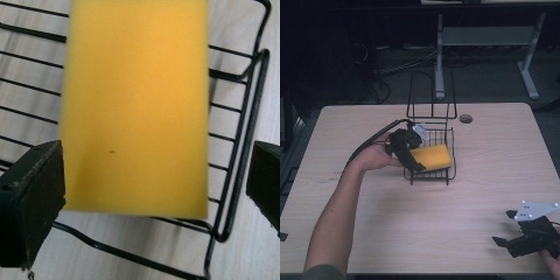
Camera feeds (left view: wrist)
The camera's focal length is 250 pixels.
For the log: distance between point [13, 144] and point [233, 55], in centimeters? ~17.6 centimeters
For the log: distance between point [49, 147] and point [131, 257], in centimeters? ~11.3 centimeters
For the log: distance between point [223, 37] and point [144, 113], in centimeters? ~11.5 centimeters
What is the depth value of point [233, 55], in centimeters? The depth is 18.8 centimeters.
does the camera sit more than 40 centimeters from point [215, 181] no
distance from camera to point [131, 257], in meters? That's 0.168 meters.
